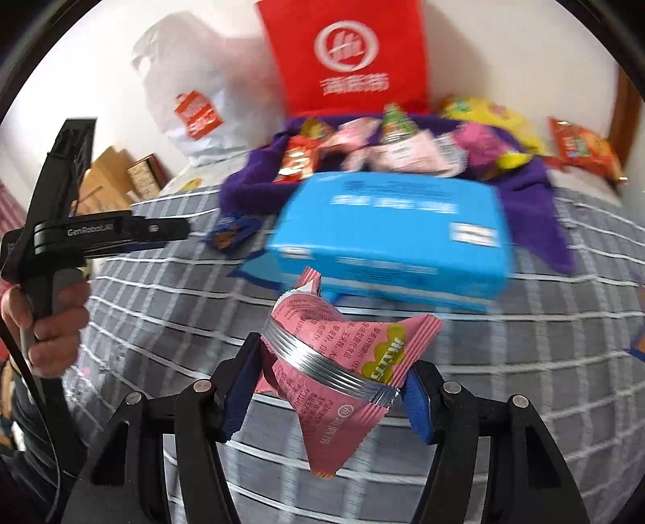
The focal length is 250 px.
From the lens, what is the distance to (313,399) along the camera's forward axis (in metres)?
0.08

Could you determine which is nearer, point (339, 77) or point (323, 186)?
point (323, 186)

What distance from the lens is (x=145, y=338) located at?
199mm

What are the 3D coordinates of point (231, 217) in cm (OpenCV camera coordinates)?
(-10.9, -6.5, 26.5)

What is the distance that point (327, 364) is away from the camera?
0.08 metres

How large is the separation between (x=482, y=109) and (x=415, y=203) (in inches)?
12.72

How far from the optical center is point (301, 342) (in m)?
0.09

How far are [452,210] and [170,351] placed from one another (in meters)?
0.25

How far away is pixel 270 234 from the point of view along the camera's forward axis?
0.24 metres

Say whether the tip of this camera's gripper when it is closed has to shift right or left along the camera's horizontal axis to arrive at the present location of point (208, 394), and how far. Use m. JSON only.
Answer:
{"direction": "left", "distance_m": 0.040}

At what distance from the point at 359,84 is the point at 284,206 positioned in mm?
233

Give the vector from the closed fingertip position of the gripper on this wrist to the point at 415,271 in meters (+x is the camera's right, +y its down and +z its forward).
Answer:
(0.050, -0.038, 0.008)

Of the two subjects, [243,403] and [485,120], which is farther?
[485,120]

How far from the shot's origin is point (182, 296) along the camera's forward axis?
224 millimetres

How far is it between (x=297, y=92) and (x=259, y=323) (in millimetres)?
354

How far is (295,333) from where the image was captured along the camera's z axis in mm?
89

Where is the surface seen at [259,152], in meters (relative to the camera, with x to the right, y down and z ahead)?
(-0.089, -0.159, 0.285)

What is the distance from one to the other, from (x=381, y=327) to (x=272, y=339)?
0.04m

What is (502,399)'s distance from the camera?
11.8 cm

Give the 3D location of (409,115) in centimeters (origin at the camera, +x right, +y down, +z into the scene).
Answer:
(12.1, -23.6, 29.9)

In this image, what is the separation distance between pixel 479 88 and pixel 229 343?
0.54 metres

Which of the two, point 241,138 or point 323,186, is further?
point 241,138

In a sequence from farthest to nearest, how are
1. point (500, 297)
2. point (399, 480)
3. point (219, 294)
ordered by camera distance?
1. point (219, 294)
2. point (500, 297)
3. point (399, 480)

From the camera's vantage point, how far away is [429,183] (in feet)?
0.52

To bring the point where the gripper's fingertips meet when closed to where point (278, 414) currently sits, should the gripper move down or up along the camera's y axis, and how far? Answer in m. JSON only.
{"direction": "down", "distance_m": 0.055}

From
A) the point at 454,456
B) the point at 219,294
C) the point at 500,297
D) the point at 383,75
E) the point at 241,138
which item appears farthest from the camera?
the point at 241,138

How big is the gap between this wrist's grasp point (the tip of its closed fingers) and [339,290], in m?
0.06
